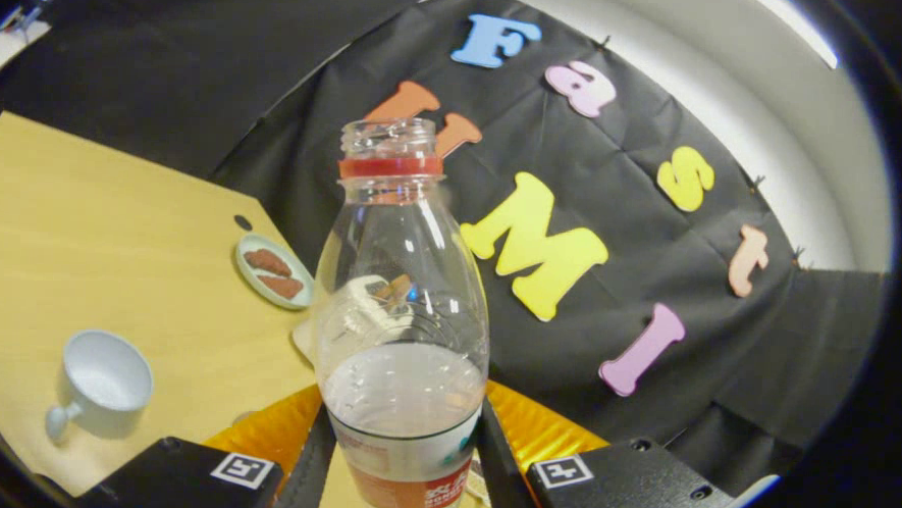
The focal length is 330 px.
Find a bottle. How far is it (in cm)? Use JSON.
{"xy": [402, 335], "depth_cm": 9.2}
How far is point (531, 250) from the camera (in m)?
0.830
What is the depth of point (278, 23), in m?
0.792
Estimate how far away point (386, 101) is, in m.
0.990
